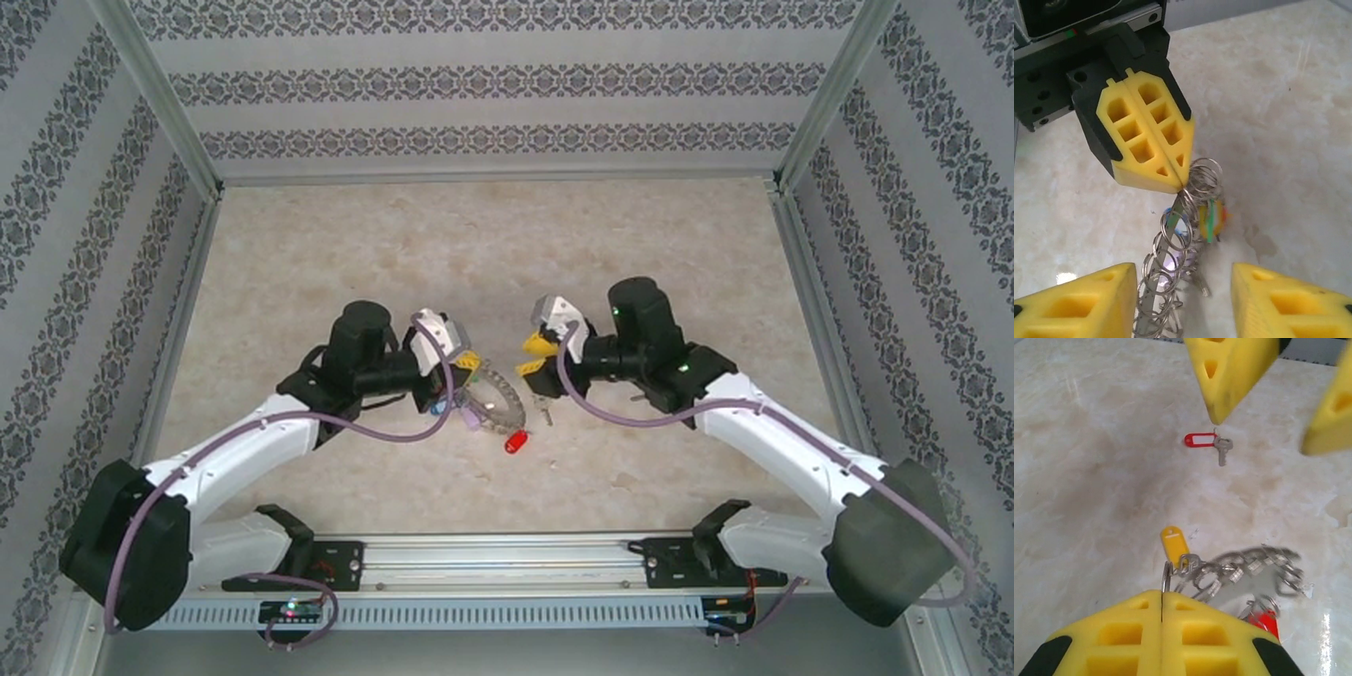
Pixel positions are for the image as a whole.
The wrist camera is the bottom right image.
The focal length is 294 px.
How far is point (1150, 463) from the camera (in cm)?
37.3
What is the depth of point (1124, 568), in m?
0.280
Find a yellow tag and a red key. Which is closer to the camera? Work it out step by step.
Yellow tag: at (1172, 541), depth ≈ 29.7 cm
Red key: at (1205, 440), depth ≈ 39.4 cm
Depths: 29.7 < 39.4
Answer: yellow tag
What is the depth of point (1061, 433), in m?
0.414
